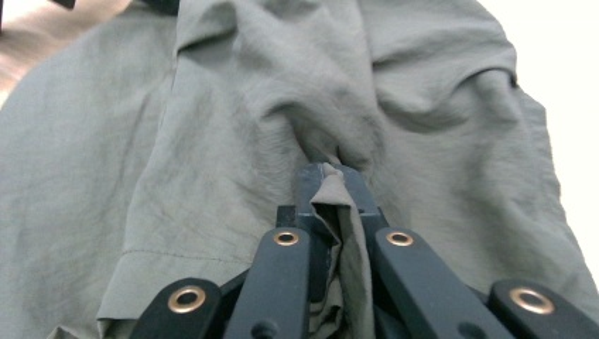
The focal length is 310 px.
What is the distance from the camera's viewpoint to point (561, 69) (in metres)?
0.211

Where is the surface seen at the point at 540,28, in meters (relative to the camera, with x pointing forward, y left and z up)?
(0.233, -0.185, 0.107)

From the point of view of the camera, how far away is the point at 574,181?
0.556 feet

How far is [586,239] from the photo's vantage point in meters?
0.152

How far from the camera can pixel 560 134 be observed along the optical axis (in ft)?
0.602

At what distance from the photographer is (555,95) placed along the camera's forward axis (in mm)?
199

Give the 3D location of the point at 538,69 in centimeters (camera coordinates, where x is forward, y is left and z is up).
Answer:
(21.1, -16.6, 6.9)

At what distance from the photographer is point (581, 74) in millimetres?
208

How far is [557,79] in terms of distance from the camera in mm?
205

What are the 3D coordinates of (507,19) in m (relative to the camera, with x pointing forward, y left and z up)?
(0.240, -0.165, 0.119)

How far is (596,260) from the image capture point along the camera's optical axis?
0.467 ft

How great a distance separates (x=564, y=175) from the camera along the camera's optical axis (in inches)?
6.73
